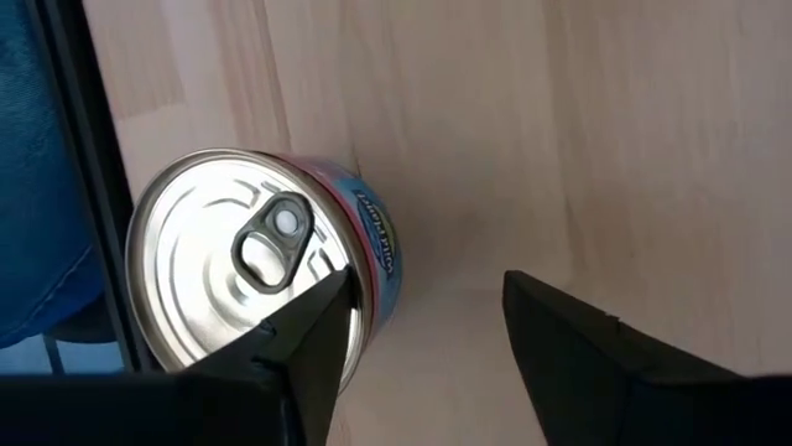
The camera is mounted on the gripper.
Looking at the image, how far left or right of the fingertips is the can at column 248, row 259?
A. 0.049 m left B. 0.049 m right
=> A.
